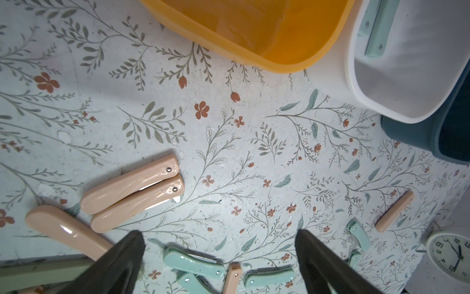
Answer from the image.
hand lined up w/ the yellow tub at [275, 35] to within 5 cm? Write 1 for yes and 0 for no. 0
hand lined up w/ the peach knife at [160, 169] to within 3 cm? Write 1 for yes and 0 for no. 0
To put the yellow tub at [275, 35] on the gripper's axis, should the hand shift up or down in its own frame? Up.
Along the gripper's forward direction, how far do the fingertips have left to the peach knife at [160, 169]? 8.2 cm.
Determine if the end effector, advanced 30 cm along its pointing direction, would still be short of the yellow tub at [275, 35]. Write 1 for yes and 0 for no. 0
